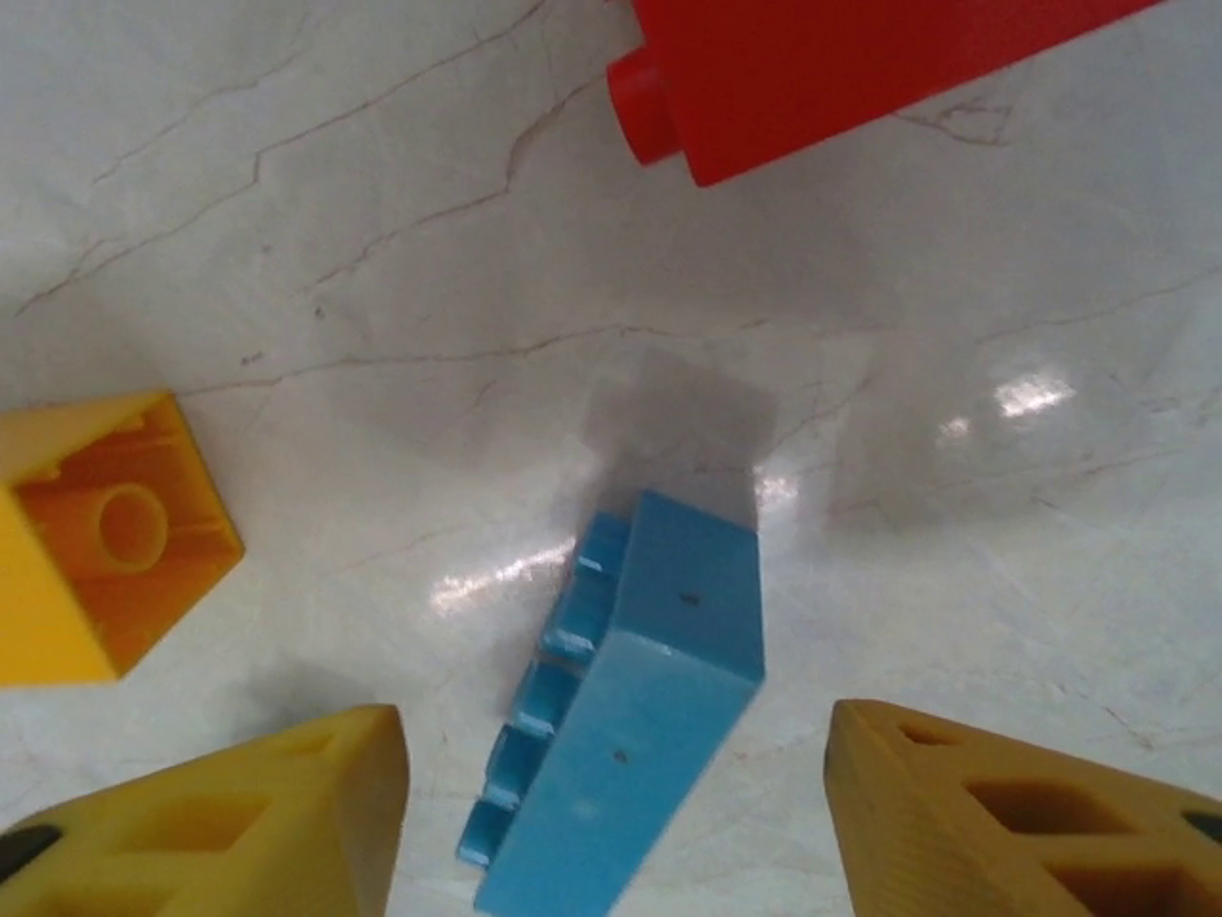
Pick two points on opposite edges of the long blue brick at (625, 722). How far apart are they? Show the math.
True span ~ 2.8 cm
Opposite edges: (523, 679), (709, 759)
Apparent span = sqrt((709 - 523)**2 + (759 - 679)**2) = 202 px
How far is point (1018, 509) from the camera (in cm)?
10.5
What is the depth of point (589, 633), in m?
0.09
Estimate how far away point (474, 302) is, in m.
0.10
